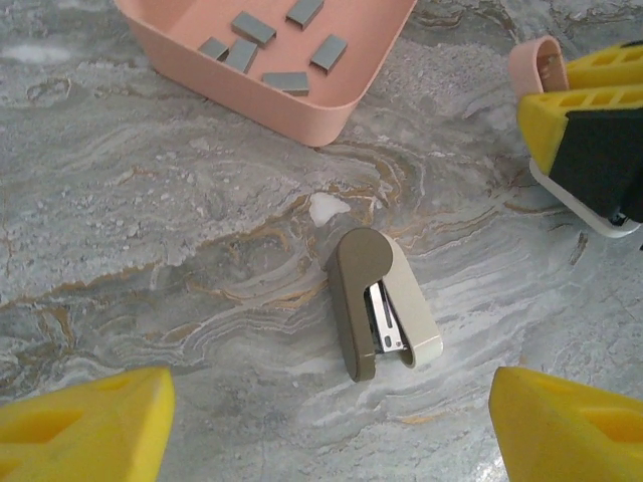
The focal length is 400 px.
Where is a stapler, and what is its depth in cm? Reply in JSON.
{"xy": [380, 306], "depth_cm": 17.6}
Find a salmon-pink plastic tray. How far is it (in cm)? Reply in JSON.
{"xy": [166, 20], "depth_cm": 22.3}
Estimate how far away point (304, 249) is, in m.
0.201
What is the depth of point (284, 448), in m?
0.171
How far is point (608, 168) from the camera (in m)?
0.169
